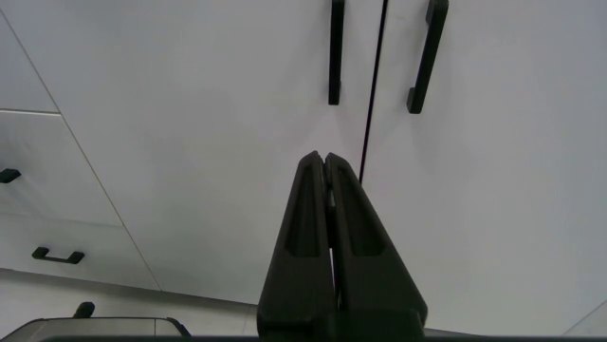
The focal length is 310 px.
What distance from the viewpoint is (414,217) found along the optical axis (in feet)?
1.383

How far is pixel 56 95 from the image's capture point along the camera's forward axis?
36.0cm

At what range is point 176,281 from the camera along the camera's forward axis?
2.141ft

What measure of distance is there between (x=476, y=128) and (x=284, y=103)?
0.206 m

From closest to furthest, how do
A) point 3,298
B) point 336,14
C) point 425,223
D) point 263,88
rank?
point 336,14, point 263,88, point 425,223, point 3,298

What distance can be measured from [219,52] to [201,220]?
0.946ft

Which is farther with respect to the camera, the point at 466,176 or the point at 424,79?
the point at 466,176

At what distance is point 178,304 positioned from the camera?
2.479 ft

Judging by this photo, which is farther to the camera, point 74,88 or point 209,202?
point 209,202

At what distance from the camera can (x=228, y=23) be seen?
27.9cm

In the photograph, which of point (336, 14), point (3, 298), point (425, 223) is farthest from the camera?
point (3, 298)

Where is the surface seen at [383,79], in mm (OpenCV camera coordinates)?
(80, -91, 297)

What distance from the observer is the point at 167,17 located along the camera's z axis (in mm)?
281

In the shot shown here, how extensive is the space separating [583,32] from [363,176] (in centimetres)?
23.9

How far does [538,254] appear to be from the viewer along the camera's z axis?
0.447m

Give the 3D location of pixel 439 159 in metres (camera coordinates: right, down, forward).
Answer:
(0.159, -0.015, 0.351)

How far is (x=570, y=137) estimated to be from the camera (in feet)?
1.028

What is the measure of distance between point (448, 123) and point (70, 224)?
0.640 metres

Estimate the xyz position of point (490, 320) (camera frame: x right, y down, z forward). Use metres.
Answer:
(0.375, 0.292, 0.598)

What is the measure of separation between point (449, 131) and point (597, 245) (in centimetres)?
30.9

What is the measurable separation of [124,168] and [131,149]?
0.045m

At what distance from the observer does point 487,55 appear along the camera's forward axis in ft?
0.883

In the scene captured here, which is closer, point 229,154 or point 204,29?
point 204,29
